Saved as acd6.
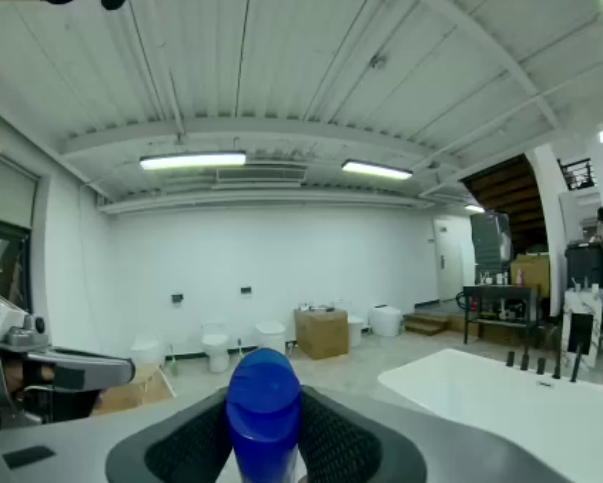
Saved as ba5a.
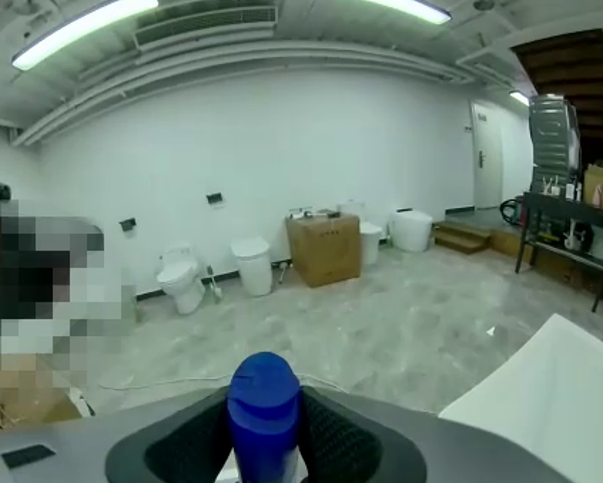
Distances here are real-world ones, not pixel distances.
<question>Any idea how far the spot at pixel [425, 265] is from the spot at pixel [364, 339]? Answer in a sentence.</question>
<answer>A straight line from the spot at pixel [425, 265] to the spot at pixel [364, 339] would be 1.50 m long.</answer>
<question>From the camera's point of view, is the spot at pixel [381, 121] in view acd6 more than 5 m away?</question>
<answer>No.</answer>
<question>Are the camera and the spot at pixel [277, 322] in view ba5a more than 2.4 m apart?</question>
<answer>No.</answer>
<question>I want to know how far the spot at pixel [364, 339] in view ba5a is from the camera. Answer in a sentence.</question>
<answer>From the lens, the spot at pixel [364, 339] in view ba5a is about 1.35 m away.</answer>
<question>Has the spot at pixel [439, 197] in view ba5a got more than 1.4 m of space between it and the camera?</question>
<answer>Yes.</answer>
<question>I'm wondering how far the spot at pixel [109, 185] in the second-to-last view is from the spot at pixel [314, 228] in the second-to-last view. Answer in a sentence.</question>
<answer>The real-world distance between the spot at pixel [314, 228] in the second-to-last view and the spot at pixel [109, 185] in the second-to-last view is approximately 3.48 m.</answer>
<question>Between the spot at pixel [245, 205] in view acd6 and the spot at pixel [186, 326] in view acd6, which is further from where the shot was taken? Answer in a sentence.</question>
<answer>Looking at the spot at pixel [186, 326] in view acd6 and the spot at pixel [245, 205] in view acd6, the one further back is the spot at pixel [245, 205] in view acd6.</answer>
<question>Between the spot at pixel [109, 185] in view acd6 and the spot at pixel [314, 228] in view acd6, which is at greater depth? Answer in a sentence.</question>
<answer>Between the spot at pixel [109, 185] in view acd6 and the spot at pixel [314, 228] in view acd6, the one lying at greater depth is the spot at pixel [314, 228] in view acd6.</answer>
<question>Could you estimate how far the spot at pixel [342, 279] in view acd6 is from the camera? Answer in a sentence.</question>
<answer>From the lens, the spot at pixel [342, 279] in view acd6 is about 3.99 m away.</answer>
